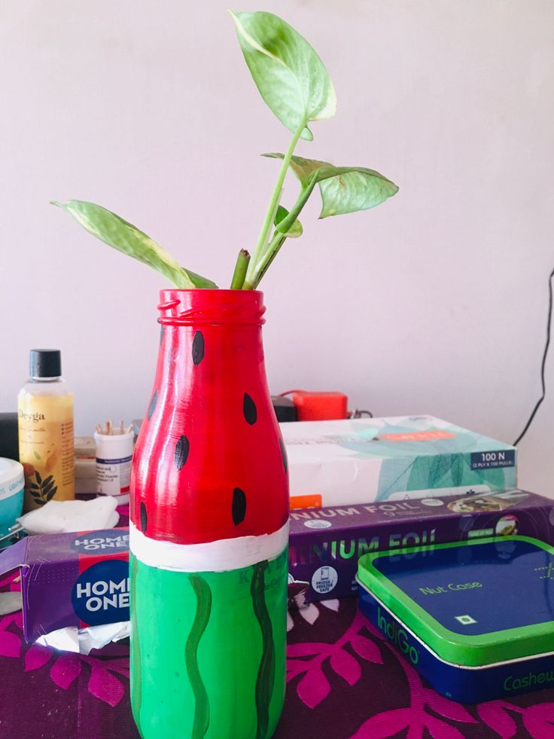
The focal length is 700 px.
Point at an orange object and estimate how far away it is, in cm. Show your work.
Location: (320, 405)
Edge pixels: (294, 404), (346, 407)
Span in the image = sqrt((346 - 294)**2 + (407 - 404)**2) = 52 px
Real span ~ 4.3 cm
Depth = focal length * real span / span in the image = 700 * 4.3 / 52 = 57.9 cm
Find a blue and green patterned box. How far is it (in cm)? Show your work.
Location: (391, 461)
Edge pixels: (290, 461), (515, 459)
Span in the image = sqrt((515 - 290)**2 + (461 - 459)**2) = 225 px
Real span ~ 14.6 cm
Depth = focal length * real span / span in the image = 700 * 14.6 / 225 = 45.4 cm
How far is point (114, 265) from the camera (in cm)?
61.5
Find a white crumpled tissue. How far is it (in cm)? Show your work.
Location: (71, 516)
Edge pixels: (19, 522), (116, 511)
Span in the image = sqrt((116 - 19)**2 + (522 - 511)**2) = 98 px
Real span ~ 6.1 cm
Depth = focal length * real span / span in the image = 700 * 6.1 / 98 = 43.6 cm
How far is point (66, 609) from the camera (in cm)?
33.9
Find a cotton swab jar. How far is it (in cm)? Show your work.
Location: (114, 460)
Edge pixels: (110, 421), (117, 504)
Span in the image = sqrt((117 - 110)**2 + (504 - 421)**2) = 83 px
Real span ~ 5.9 cm
Depth = focal length * real span / span in the image = 700 * 5.9 / 83 = 49.8 cm
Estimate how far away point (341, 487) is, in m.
0.435
